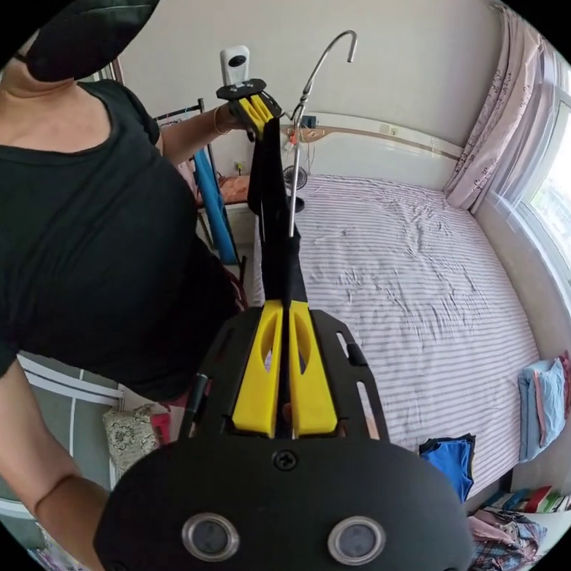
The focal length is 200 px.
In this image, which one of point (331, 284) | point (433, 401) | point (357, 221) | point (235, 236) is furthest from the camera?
point (235, 236)

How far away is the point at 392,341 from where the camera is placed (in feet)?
3.22

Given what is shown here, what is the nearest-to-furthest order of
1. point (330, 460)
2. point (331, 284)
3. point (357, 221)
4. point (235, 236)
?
point (330, 460), point (331, 284), point (357, 221), point (235, 236)

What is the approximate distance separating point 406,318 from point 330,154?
162.1 cm

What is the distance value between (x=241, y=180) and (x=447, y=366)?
7.427ft

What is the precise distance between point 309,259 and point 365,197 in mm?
953

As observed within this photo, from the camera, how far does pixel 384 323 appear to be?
1.05 meters

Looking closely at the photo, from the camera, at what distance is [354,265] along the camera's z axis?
4.234ft

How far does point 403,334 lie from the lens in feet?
3.28

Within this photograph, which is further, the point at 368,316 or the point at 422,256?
the point at 422,256

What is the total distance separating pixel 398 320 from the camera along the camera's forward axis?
1051 mm

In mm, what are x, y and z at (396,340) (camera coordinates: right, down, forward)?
(602, 288, 983)

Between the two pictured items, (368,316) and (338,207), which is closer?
(368,316)

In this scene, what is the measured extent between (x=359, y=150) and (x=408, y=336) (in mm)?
1730

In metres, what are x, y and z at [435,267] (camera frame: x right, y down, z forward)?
(1.096, -0.151, 1.264)

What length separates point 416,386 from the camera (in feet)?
2.72

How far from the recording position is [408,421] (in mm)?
734

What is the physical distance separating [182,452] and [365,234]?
160.9 cm

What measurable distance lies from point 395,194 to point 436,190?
0.68 m

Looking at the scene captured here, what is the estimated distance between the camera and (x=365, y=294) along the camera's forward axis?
3.823 feet

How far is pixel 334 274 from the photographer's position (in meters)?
1.25

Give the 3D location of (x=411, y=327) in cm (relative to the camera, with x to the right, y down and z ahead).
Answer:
(71.7, 23.1, 101.8)

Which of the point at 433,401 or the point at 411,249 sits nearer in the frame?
the point at 433,401
